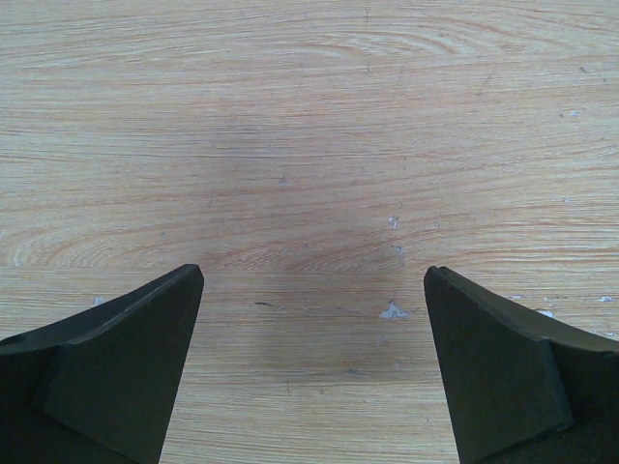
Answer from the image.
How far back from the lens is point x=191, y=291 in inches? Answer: Point x=191, y=291 is at a depth of 5.4 inches.
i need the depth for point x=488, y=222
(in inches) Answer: From where the picture was taken, point x=488, y=222 is about 7.1 inches away.
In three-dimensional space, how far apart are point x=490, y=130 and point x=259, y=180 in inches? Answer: The straight-line distance between point x=490, y=130 and point x=259, y=180 is 4.8 inches.
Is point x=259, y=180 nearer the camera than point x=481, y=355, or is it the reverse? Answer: Depth-wise, of point x=259, y=180 and point x=481, y=355, the nearer is point x=481, y=355.
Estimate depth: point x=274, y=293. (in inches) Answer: In this image, the depth of point x=274, y=293 is roughly 7.0 inches.
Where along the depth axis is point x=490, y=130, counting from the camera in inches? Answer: Seen from the camera, point x=490, y=130 lies at a depth of 7.6 inches.
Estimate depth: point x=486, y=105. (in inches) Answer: From the viewpoint of this photo, point x=486, y=105 is 7.7 inches away.
